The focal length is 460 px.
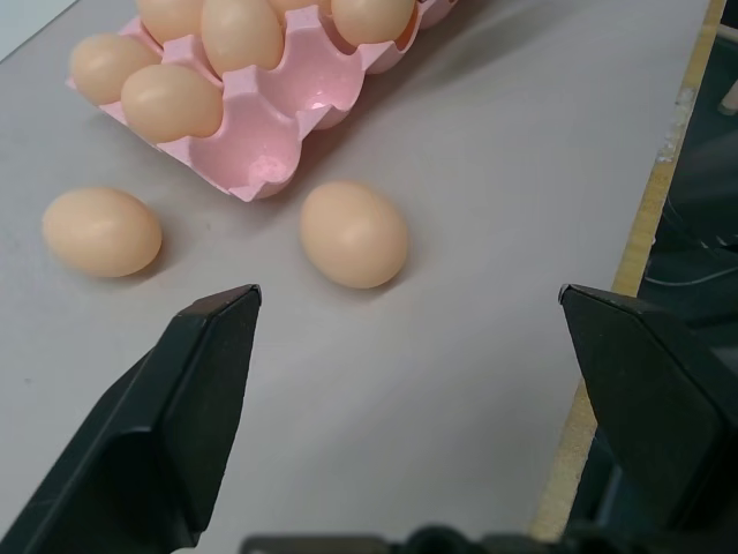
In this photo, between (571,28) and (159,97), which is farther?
(571,28)

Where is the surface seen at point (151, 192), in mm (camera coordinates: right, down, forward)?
(-108, -43, 226)

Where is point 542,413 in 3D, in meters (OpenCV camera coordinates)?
(0.063, 0.049, 0.162)

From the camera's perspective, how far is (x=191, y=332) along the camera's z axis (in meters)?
0.07

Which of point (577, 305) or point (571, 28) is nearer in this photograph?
point (577, 305)

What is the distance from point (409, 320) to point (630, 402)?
0.11 m

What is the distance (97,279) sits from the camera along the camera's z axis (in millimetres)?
205

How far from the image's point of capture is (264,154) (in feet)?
0.71

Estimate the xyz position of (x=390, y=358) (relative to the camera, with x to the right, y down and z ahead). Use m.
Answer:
(0.009, 0.031, 0.176)

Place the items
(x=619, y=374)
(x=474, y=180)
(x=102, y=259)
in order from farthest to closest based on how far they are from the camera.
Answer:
(x=474, y=180)
(x=102, y=259)
(x=619, y=374)

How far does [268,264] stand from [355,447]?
8.6cm

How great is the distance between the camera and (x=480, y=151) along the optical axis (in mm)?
217

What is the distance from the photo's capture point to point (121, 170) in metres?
0.23

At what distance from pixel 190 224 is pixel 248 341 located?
14.0 centimetres

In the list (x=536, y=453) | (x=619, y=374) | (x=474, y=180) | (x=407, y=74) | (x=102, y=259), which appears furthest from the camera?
(x=407, y=74)

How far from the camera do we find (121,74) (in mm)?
213

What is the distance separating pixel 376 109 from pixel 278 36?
0.193 feet

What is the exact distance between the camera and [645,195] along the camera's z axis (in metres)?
0.20

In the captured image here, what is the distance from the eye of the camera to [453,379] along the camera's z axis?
0.17 meters

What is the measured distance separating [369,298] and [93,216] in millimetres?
117

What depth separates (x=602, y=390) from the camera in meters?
0.09

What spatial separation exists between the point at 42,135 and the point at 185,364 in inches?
10.19
